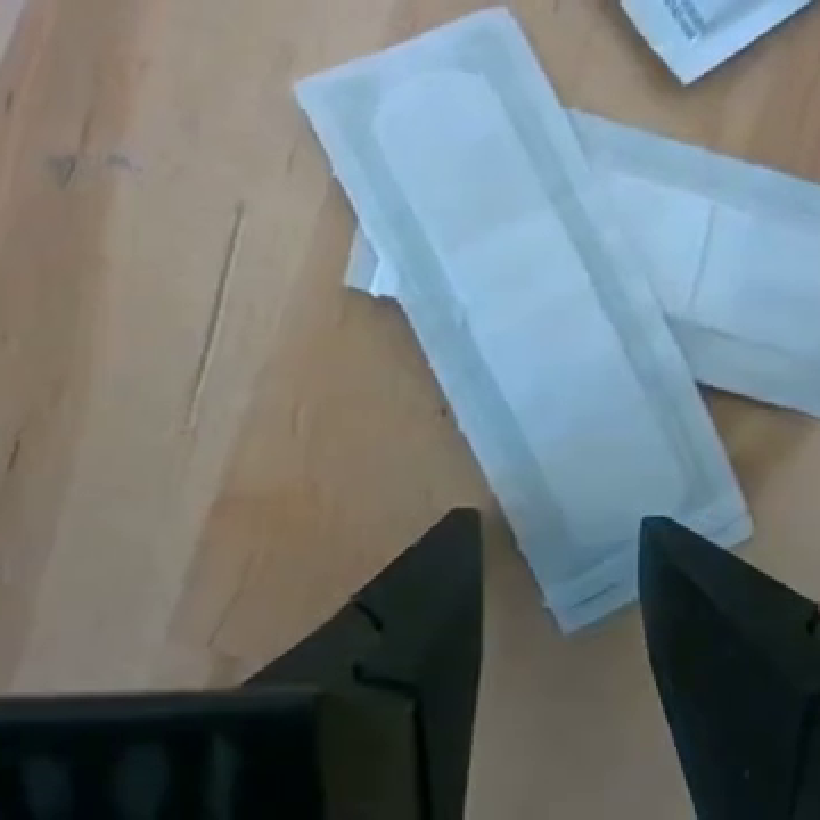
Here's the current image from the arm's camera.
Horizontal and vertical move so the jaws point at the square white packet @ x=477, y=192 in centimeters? 1.4 cm left; 4.9 cm up.
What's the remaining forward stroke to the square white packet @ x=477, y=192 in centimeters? 1.5 cm.
